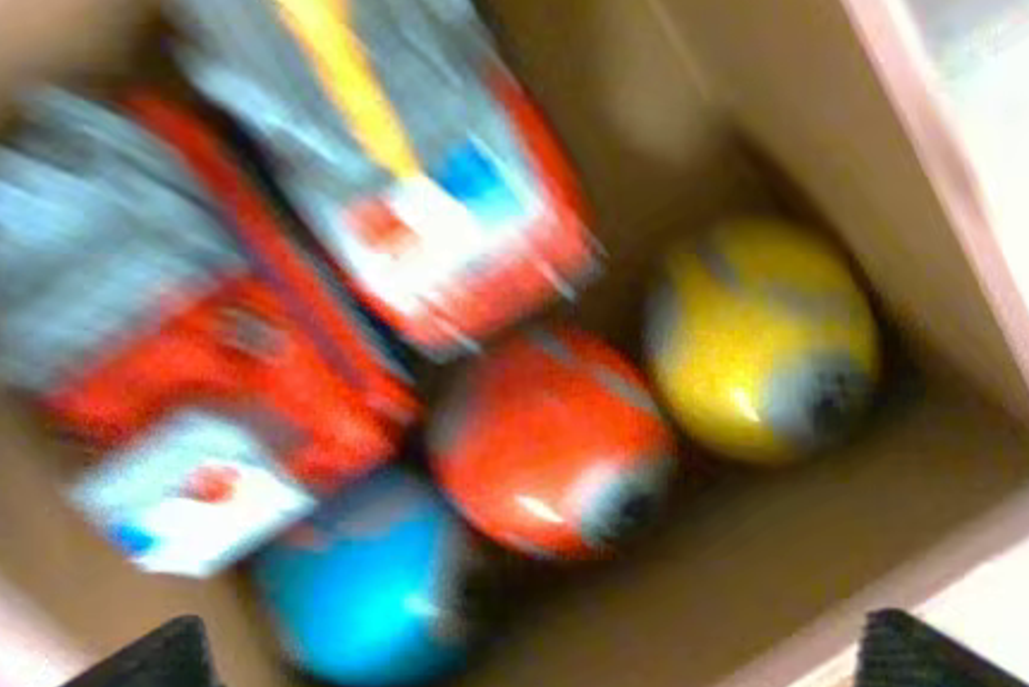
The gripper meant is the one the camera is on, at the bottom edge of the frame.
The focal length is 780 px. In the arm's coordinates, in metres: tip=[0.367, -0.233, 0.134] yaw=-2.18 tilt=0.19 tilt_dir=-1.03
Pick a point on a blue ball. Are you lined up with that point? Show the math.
Blue ball: at (360, 573)
Spot straight below the gripper: (510, 410)
Gap right in the picture ≈ -0.036 m
Gap up in the picture ≈ -0.037 m
Picture right, in the arm's axes = (cos(yaw), sin(yaw)) = (cos(-2.18), sin(-2.18)) = (-0.572, -0.820)
Picture up, in the arm's axes = (-sin(yaw), cos(yaw)) = (0.820, -0.572)
Move = gap right × picture right + gap up × picture up = -0.036 × (-0.572, -0.820) + (-0.037) × (0.820, -0.572) = (-0.010, 0.051) m
New position = tip + move = (0.367, -0.233) + (-0.010, 0.051) = (0.357, -0.182) m
Distance to move = √((-0.010)² + 0.051²) = 0.052 m
Lined up (within 0.02 m)? 0.052 ≥ 0.02, so no
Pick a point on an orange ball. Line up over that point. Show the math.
Orange ball: at (551, 441)
Spot straight below the gripper: (510, 410)
Gap right in the picture ≈ 0.009 m
Gap up in the picture ≈ -0.006 m
Picture right, in the arm's axes = (cos(yaw), sin(yaw)) = (cos(-2.18), sin(-2.18)) = (-0.572, -0.820)
Picture up, in the arm's axes = (-sin(yaw), cos(yaw)) = (0.820, -0.572)
Move = gap right × picture right + gap up × picture up = 0.009 × (-0.572, -0.820) + (-0.006) × (0.820, -0.572) = (-0.010, -0.004) m
New position = tip + move = (0.367, -0.233) + (-0.010, -0.004) = (0.357, -0.237) m
Distance to move = √((-0.010)² + (-0.004)²) = 0.011 m
Lined up before the move (within 0.02 m)? 0.011 < 0.02, so yes
